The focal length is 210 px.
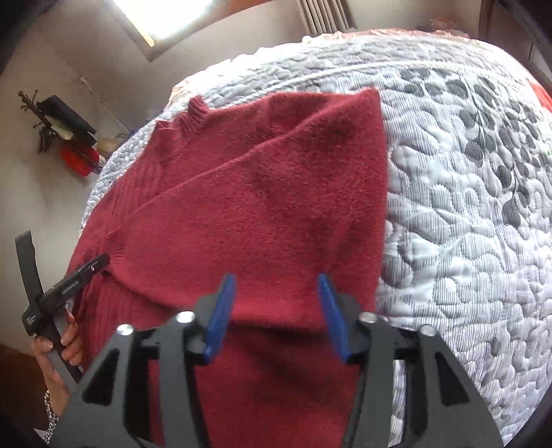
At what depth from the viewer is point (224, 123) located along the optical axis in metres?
0.22

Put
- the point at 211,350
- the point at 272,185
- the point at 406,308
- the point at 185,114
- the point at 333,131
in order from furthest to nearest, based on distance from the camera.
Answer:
the point at 185,114 > the point at 272,185 > the point at 333,131 > the point at 406,308 > the point at 211,350

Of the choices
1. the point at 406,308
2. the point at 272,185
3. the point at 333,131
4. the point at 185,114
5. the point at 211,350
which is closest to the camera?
the point at 211,350

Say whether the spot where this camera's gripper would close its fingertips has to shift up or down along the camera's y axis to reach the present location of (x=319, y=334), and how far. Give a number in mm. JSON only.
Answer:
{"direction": "down", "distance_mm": 27}

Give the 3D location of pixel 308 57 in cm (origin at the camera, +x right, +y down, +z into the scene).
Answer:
(3.8, -21.1, 20.0)

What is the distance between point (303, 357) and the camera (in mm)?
108

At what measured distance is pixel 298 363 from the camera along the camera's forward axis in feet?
0.35

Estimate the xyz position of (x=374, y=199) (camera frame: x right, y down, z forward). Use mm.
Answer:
(58, -16, 118)

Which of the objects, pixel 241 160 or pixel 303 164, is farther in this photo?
pixel 241 160

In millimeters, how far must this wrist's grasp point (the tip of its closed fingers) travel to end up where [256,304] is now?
22

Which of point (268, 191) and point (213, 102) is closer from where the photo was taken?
point (268, 191)

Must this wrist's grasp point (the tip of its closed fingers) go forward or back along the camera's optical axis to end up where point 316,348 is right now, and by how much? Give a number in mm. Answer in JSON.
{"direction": "back", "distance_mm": 21}

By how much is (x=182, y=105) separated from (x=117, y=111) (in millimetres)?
2507

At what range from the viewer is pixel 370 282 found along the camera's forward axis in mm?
105

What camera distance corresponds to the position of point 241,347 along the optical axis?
0.14 meters

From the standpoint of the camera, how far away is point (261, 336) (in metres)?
0.13

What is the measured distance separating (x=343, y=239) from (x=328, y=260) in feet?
0.05

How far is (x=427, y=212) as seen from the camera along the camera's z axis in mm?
116

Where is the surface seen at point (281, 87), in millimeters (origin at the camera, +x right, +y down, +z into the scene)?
(5, -158, 204)

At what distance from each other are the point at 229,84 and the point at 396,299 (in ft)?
1.06

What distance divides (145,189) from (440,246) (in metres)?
0.36

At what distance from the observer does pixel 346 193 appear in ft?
0.42

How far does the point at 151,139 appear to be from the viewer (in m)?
0.30

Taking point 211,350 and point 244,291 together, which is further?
point 244,291

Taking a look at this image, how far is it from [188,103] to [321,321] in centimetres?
30.5

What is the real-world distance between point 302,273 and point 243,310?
0.163 feet

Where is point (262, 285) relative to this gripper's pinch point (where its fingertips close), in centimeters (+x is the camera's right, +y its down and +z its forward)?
(-1.1, 0.3, 0.9)
